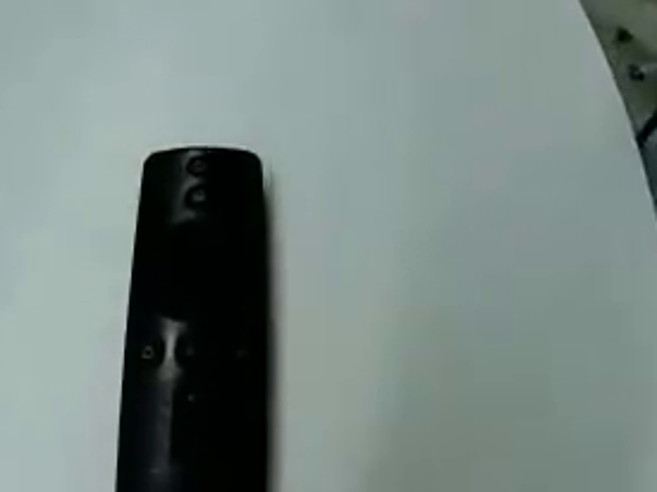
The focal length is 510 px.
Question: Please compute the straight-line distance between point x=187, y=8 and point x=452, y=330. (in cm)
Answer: 18.0 cm.

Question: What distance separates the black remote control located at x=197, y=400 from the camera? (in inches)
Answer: 4.3 in.

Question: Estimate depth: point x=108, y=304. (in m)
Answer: 0.140 m.

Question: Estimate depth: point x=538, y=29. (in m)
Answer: 0.267 m.

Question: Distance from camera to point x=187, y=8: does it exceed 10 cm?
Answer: Yep.

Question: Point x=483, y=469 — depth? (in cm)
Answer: 14.0 cm.

